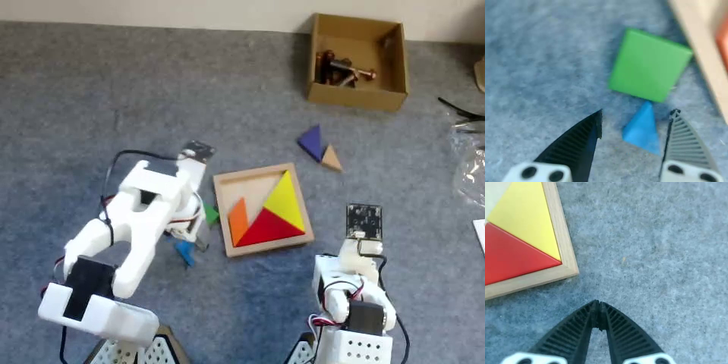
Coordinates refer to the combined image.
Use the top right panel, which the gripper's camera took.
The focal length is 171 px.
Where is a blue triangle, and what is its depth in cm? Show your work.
Location: (642, 130)
Endpoints: (622, 133), (656, 127)
Size in the image = sqrt((656 - 622)^2 + (133 - 127)^2) = 35 px
Real size ≈ 2.4 cm
Distance = focal length * real size / size in the image = 171 * 2.4 / 35 = 11.7 cm
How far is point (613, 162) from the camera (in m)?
0.148
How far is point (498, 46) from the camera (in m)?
0.102
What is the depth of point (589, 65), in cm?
10.5
